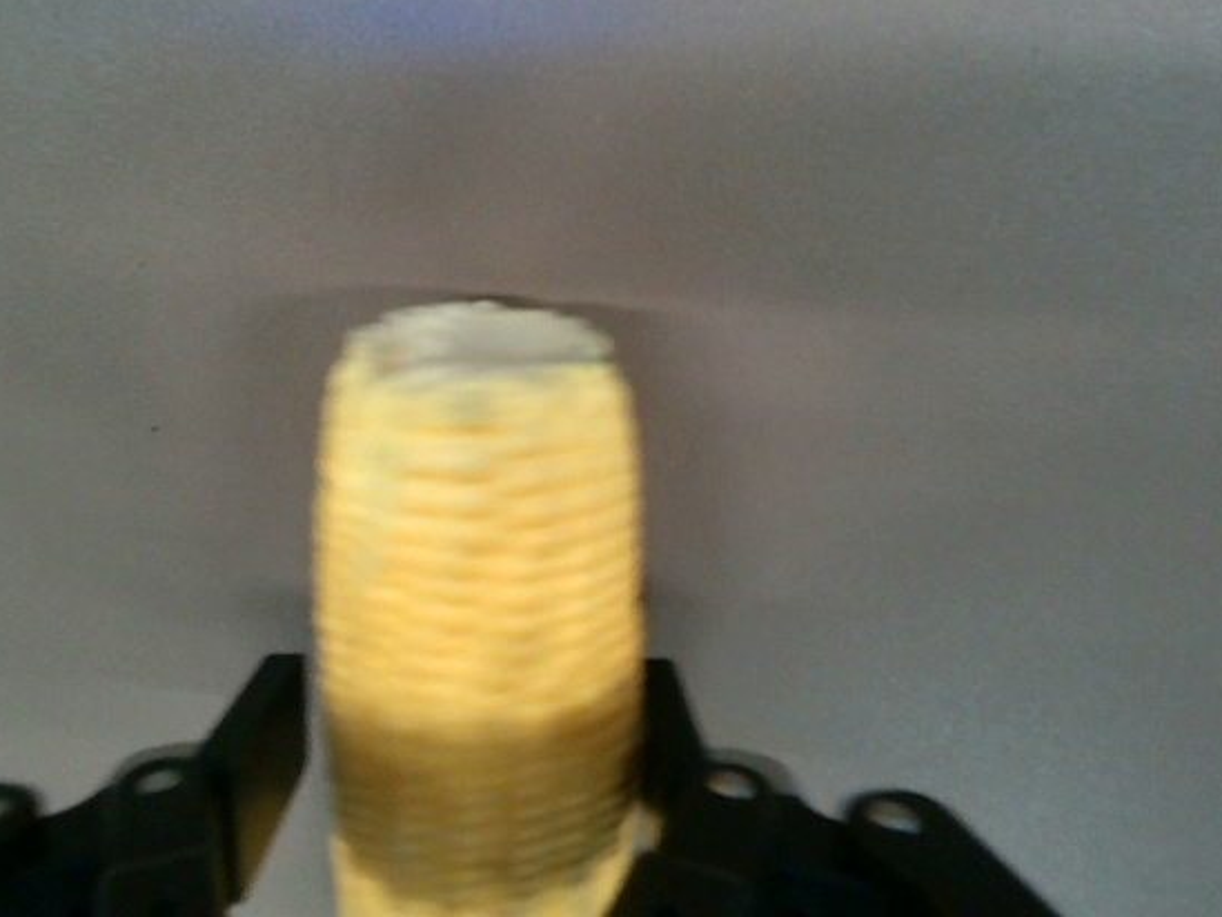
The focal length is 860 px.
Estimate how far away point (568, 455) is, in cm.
11.2
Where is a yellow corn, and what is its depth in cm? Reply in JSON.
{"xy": [477, 470], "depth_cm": 10.6}
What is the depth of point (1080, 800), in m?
0.16
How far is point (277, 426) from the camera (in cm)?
13.9
